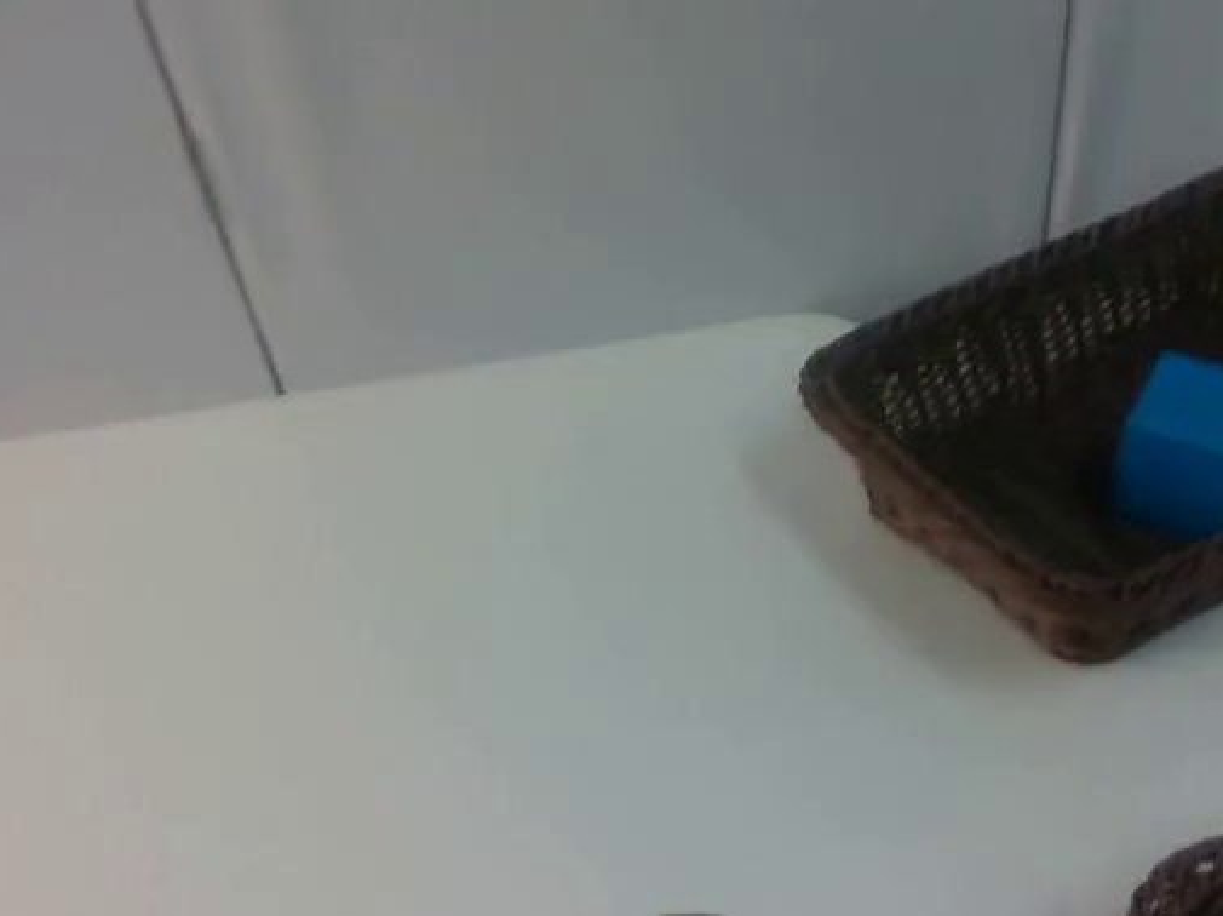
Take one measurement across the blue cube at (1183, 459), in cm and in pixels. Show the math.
True size ≈ 7.0 cm
Endpoints: (1156, 530), (1221, 365)
Size in the image = √((1221 − 1156)² + (530 − 365)²) = 177 px
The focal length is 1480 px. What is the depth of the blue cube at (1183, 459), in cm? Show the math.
Depth = focal length × true size / size in the image = 1480 × 7.0 / 177 = 58.5 cm
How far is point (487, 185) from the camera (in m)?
0.682
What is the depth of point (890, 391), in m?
0.644
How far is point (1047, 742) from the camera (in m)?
0.565
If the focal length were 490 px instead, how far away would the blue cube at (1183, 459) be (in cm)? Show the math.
Depth = focal length × true size / size in the image = 490 × 7.0 / 177 = 19.4 cm
